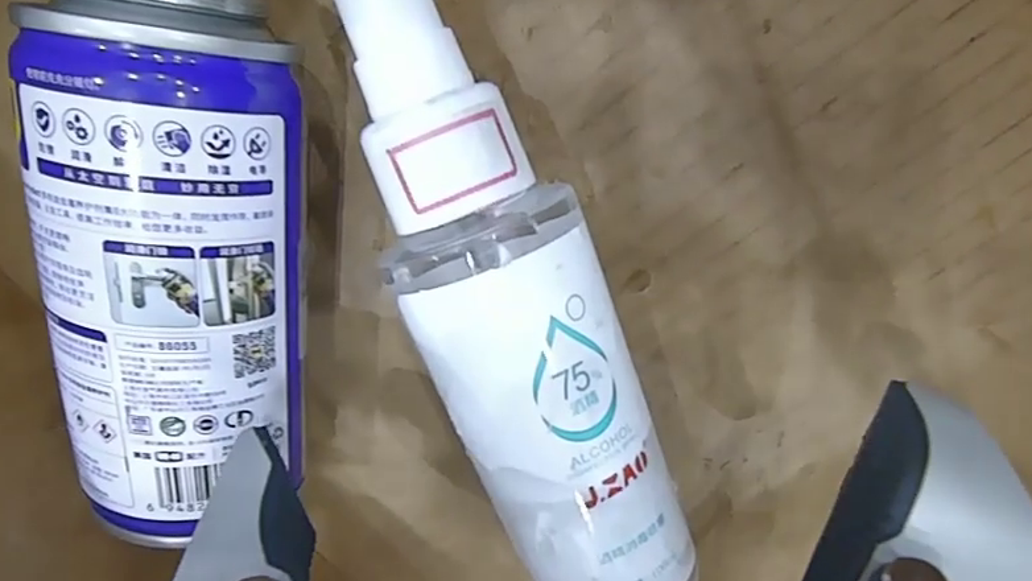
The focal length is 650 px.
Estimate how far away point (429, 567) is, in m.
0.18
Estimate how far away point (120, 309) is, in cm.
10.3
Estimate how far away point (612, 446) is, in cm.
12.5
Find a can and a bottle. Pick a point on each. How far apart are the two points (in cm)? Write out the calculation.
Can: pixel (157, 98), depth ≈ 9.2 cm
Bottle: pixel (496, 277), depth ≈ 10.7 cm
Offset in the image plane ≈ 5.4 cm
Depth offset = 10.7 - 9.2 = 1.5 cm
Total distance = √(offset in the image plane² + depth offset²) = √(5.4² + 1.5²) = 5.6 cm
